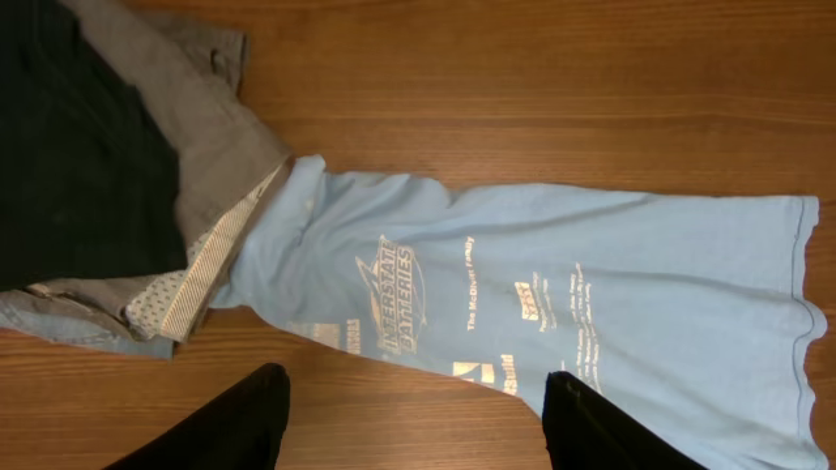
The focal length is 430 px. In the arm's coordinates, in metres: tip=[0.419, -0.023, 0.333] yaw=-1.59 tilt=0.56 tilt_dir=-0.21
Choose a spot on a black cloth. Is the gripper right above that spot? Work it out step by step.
Black cloth: at (88, 157)
Spot straight below the gripper: (378, 300)
Gap right in the picture ≈ -0.218 m
Gap up in the picture ≈ 0.109 m
Picture right, in the arm's axes = (cos(yaw), sin(yaw)) = (cos(-1.59), sin(-1.59)) = (-0.019, -1.000)
Picture up, in the arm's axes = (-sin(yaw), cos(yaw)) = (1.000, -0.019)
Move = gap right × picture right + gap up × picture up = -0.218 × (-0.019, -1.000) + 0.109 × (1.000, -0.019) = (0.113, 0.216) m
New position = tip + move = (0.419, -0.023) + (0.113, 0.216) = (0.532, 0.193) m
Length of the move = √(0.113² + 0.216²) = 0.244 m
Lined up (within 0.02 m)? 0.244 ≥ 0.02, so no
